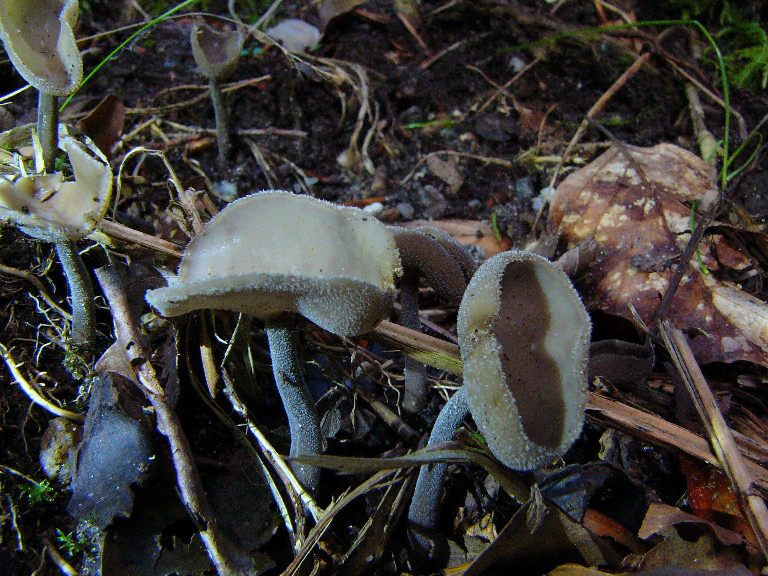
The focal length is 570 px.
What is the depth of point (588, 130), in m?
0.144
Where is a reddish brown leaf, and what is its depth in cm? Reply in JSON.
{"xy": [104, 124], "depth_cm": 11.2}
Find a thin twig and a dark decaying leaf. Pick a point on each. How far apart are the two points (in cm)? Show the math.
Thin twig: at (272, 453), depth ≈ 8.1 cm
Dark decaying leaf: at (110, 453), depth ≈ 7.7 cm
Offset in the image plane ≈ 2.1 cm
Depth offset = 8.1 − 7.7 = 0.4 cm
Total distance = √(offset in the image plane² + depth offset²) = √(2.1² + 0.4²) = 2.1 cm
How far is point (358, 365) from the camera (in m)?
0.094
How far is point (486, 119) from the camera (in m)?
0.147
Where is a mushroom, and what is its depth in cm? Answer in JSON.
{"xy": [514, 372], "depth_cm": 7.2}
